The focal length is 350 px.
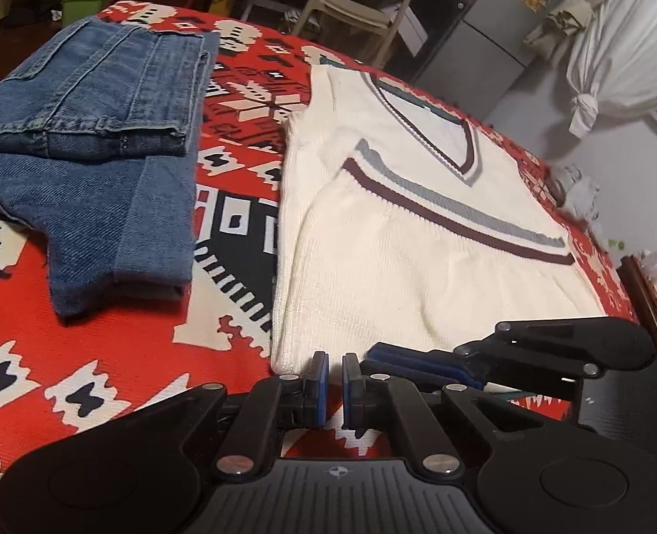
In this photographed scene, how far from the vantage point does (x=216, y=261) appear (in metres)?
0.18

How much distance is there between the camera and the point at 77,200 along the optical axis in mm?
138

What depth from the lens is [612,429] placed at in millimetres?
88

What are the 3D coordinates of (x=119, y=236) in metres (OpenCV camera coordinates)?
(-0.089, -0.014, 0.130)

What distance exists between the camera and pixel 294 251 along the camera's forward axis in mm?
196

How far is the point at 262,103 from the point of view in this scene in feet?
0.96

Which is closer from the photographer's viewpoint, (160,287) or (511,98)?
(160,287)

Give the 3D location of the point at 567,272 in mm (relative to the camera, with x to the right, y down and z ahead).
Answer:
(293, 4, 358)

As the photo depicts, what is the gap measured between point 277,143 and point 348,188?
0.240 ft

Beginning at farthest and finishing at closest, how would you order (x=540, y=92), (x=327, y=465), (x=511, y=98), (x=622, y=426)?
(x=511, y=98) > (x=540, y=92) > (x=622, y=426) > (x=327, y=465)

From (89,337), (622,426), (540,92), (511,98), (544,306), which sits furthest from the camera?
(511,98)

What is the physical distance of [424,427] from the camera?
73mm

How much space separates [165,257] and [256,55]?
1.086ft

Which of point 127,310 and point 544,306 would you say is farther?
point 544,306

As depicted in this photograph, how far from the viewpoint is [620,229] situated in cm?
108.0

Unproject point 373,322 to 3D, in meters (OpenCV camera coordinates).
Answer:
(0.025, 0.031, 0.191)

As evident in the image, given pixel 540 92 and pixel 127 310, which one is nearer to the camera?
pixel 127 310

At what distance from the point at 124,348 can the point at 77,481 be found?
0.327 feet

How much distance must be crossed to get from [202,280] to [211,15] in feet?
1.45

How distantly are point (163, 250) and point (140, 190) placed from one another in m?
0.04

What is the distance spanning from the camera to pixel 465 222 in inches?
11.87

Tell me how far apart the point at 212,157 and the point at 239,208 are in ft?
0.16

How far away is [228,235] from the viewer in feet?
0.64
